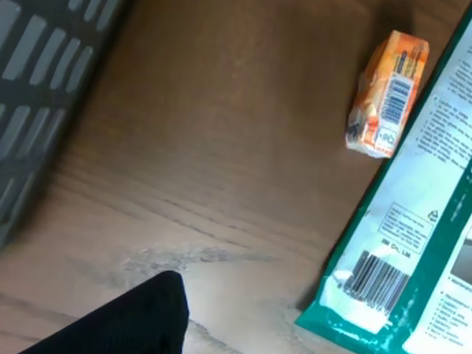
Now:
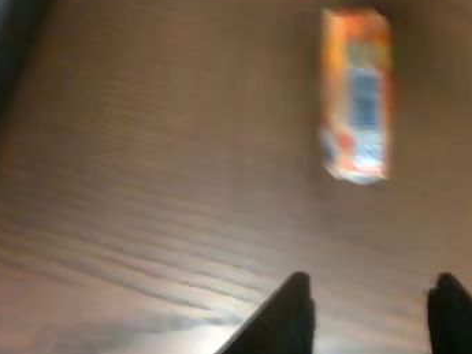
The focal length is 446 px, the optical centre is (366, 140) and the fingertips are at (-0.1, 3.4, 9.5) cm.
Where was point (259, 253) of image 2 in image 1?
[289, 208]
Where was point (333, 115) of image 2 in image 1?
[369, 102]
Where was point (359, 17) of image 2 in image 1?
[410, 38]
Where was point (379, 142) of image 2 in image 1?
[394, 131]
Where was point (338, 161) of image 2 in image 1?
[363, 136]
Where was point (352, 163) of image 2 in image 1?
[372, 140]
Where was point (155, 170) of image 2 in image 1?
[214, 137]
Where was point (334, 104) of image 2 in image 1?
[373, 94]
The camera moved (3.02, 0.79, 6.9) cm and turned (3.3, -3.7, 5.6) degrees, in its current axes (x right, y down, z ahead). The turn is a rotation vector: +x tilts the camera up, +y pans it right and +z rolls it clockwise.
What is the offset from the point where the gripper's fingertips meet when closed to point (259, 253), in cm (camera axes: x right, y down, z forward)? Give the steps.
In image 1: (289, 208)
Lens distortion: small
Corrected for the turn = (289, 208) rotated by (-3.3, 3.7, -5.6) degrees = (326, 240)
Disparity in x = 326 - 259 = 67 px
Pixels from centre = 326 - 366 = -40 px
Depth = (focal length × move right - pixels from centre × move ahead) / disparity = (446 × 3.02 - (-40) × 6.9) / 67 = (1346.92 - (-276)) / 67 = 1622.92 / 67 = 24.2 cm
Right of the camera = (x - centre x) × depth / focal length = (259 - 366) × 24.2 / 446 = -5.8 cm
Down from the camera = (y - centre y) × depth / focal length = (253 - 140) × 24.2 / 446 = 6.1 cm
From the fingertips = (right, down, depth) - fingertips = (-5.8, 6.1, 24.2) - (-0.1, 3.4, 9.5) = (-5.7, 2.7, 14.7) cm
Would the fingertips close on that exact spot? no
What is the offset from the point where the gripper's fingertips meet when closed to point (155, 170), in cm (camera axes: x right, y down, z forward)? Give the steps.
In image 1: (214, 137)
Lens distortion: small
Corrected for the turn = (214, 137) rotated by (-3.3, 3.7, -5.6) degrees = (247, 176)
Disparity in x = 247 - 155 = 92 px
Pixels from centre = 247 - 366 = -119 px
Depth = (focal length × move right - pixels from centre × move ahead) / disparity = (446 × 3.02 - (-119) × 6.9) / 92 = (1346.92 - (-821.1)) / 92 = 2168.02 / 92 = 23.6 cm
Right of the camera = (x - centre x) × depth / focal length = (155 - 366) × 23.6 / 446 = -11.2 cm
Down from the camera = (y - centre y) × depth / focal length = (170 - 140) × 23.6 / 446 = 1.6 cm
From the fingertips = (right, down, depth) - fingertips = (-11.2, 1.6, 23.6) - (-0.1, 3.4, 9.5) = (-11.1, -1.8, 14.1) cm
Would the fingertips close on that exact spot? no
